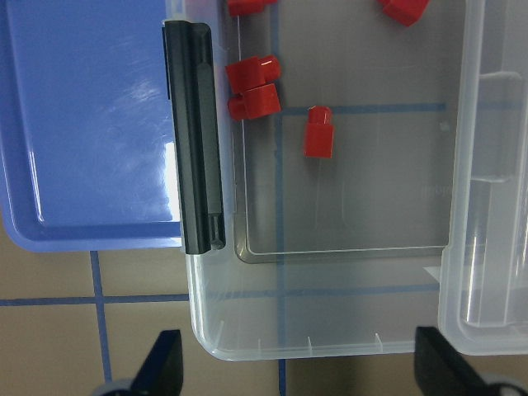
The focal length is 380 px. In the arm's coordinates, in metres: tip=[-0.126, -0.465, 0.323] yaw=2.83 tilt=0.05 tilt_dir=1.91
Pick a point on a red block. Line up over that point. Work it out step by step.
Red block: pixel (318, 135)
Spot straight below the gripper: (269, 205)
Error right in the picture ≈ 0.056 m
Error up in the picture ≈ 0.085 m
Picture right, in the arm's axes = (cos(yaw), sin(yaw)) = (cos(2.83), sin(2.83)) = (-0.952, 0.307)
Picture up, in the arm's axes = (-sin(yaw), cos(yaw)) = (-0.307, -0.952)
Move = error right · picture right + error up · picture up = 0.056 · (-0.952, 0.307) + 0.085 · (-0.307, -0.952) = (-0.079, -0.064) m
Goal = tip + move = (-0.126, -0.465) + (-0.079, -0.064) = (-0.205, -0.529) m
Length of the move = √((-0.079)² + (-0.064)²) = 0.102 m
Lined up to begin with (within 0.02 m)? 0.102 ≥ 0.02, so no
